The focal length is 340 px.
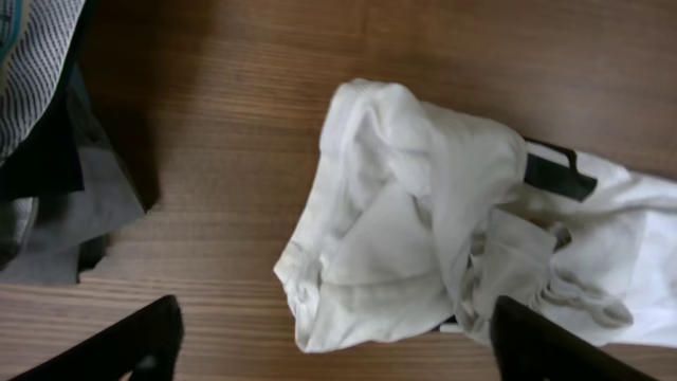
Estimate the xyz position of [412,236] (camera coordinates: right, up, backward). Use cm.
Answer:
(5.6, -3.5, -26.5)

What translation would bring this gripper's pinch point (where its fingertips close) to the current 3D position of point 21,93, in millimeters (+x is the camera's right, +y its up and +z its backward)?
(-119, 70, -33)

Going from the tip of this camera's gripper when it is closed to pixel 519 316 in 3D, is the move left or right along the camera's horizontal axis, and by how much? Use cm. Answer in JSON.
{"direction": "right", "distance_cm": 4.4}

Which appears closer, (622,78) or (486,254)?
(486,254)

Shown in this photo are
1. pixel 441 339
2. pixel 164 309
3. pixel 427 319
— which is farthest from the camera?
pixel 441 339

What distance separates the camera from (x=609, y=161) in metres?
0.277

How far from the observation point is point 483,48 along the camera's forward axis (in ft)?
0.772

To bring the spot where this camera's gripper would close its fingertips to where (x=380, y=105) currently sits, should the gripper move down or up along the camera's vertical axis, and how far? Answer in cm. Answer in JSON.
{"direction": "up", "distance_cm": 8.4}

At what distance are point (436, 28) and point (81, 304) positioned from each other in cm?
31.3

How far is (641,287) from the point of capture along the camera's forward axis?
276 millimetres

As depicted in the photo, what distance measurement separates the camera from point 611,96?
0.261 metres

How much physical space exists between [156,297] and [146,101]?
14.0 centimetres

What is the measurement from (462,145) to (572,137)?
12.6cm

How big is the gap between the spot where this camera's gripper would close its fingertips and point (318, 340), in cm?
16.9

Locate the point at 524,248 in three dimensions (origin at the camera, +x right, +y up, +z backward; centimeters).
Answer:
(11.9, -3.7, -22.1)

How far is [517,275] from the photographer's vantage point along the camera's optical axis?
0.222 metres

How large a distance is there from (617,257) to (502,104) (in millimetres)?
140

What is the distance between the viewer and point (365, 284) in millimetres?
266

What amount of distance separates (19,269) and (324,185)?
0.618 feet

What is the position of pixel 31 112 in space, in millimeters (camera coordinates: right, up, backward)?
(-117, 30, -129)

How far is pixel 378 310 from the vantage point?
257 mm

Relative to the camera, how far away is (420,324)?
27.2 cm

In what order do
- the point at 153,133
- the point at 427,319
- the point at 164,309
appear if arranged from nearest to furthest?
1. the point at 164,309
2. the point at 153,133
3. the point at 427,319

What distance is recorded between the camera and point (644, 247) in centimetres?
26.6

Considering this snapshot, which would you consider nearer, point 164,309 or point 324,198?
point 164,309

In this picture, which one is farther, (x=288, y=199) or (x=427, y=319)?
(x=427, y=319)

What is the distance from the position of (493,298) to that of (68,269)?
270 mm
